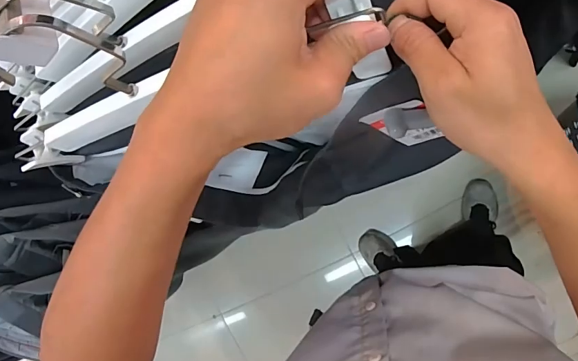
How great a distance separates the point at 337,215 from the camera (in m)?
1.365

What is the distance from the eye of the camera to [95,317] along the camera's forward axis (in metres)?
0.200

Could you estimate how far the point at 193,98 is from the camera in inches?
6.80

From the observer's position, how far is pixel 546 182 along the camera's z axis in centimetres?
19.6

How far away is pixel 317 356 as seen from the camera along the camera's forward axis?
1.099 feet

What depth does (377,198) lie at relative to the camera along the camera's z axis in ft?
4.543

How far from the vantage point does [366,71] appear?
245mm

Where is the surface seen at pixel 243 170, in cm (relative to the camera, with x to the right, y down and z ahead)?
(-4.5, -0.9, 42.0)

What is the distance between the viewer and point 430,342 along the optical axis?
0.320m

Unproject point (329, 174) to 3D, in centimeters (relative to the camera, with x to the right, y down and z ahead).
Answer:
(4.8, -0.8, 50.3)

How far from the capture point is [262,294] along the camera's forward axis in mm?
1621
